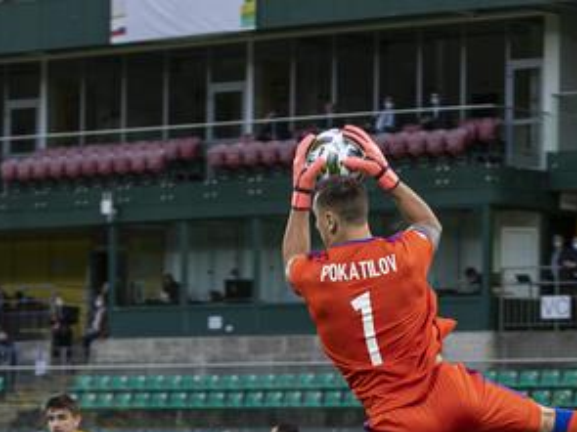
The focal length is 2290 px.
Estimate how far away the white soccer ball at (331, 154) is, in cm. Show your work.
Opposite edges: (306, 155), (363, 154)
Real size: about 26.1 cm
Apparent size = sqrt((363 - 306)^2 + (155 - 154)^2) = 57 px
Distance = focal length * real size / apparent size = 2290 * 26.1 / 57 = 1048.6 cm
